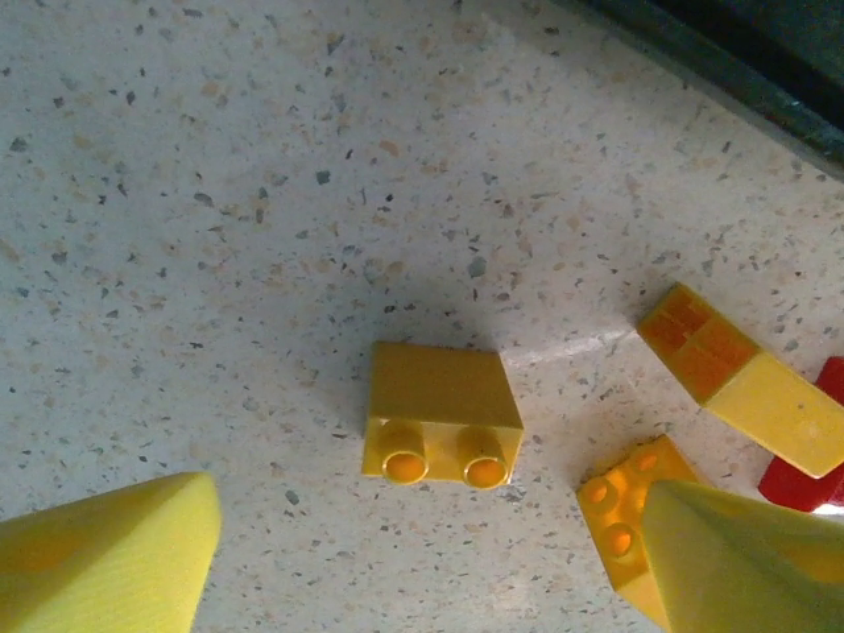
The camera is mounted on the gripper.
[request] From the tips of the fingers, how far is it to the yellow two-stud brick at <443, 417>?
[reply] 19 millimetres
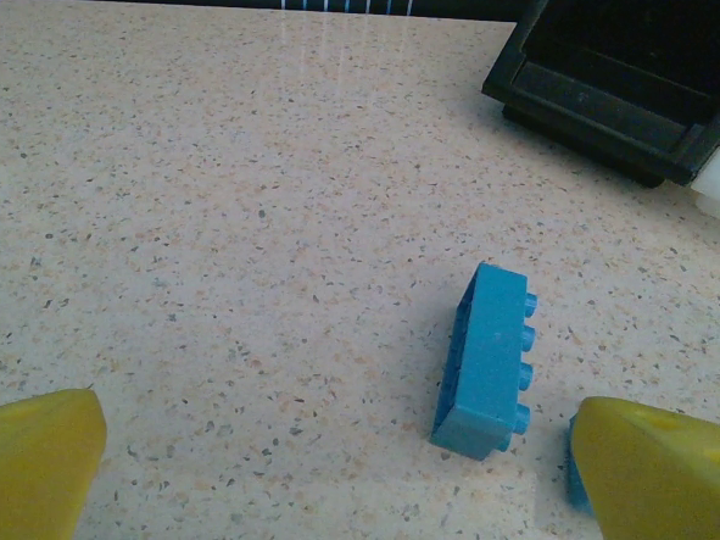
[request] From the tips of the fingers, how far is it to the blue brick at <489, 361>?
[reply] 81 millimetres
